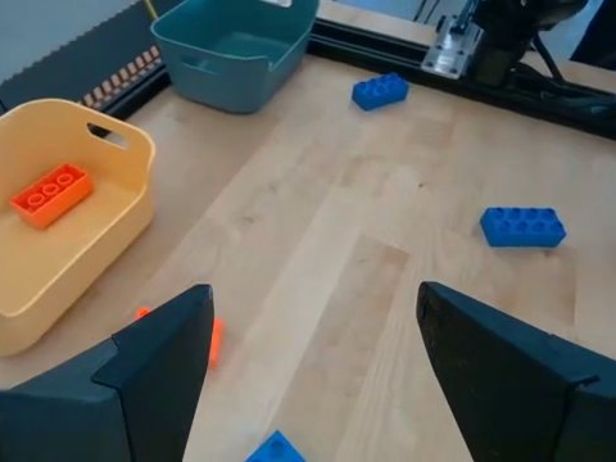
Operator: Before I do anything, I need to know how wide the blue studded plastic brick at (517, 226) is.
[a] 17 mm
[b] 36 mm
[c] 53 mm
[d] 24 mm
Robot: [b] 36 mm
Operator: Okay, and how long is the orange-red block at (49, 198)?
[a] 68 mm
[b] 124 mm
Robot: [a] 68 mm
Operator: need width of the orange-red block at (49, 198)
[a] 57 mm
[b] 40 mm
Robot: [b] 40 mm
